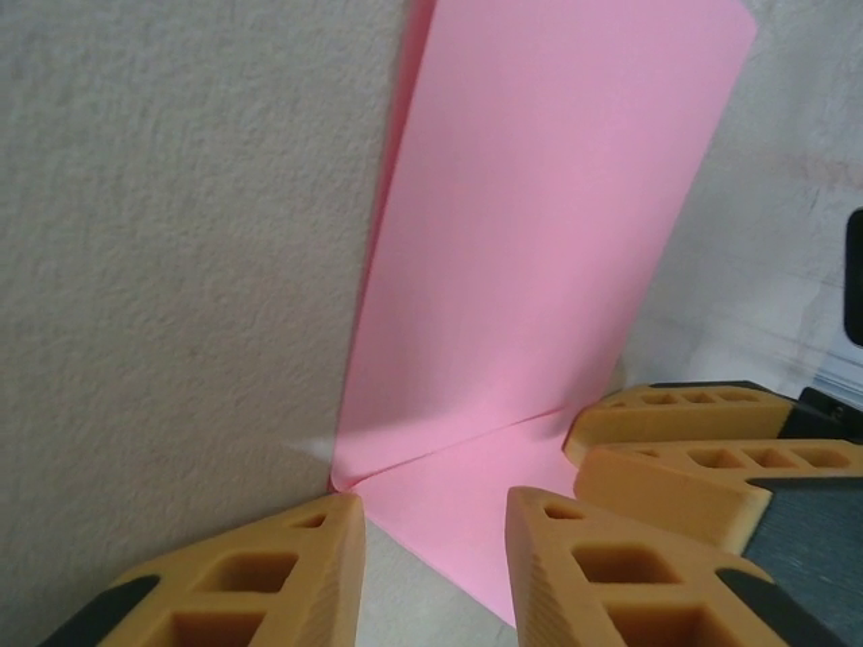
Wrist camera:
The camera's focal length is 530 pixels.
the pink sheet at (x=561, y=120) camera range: 9.5 cm
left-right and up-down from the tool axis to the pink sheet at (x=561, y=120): right 2.4 cm, up 6.3 cm
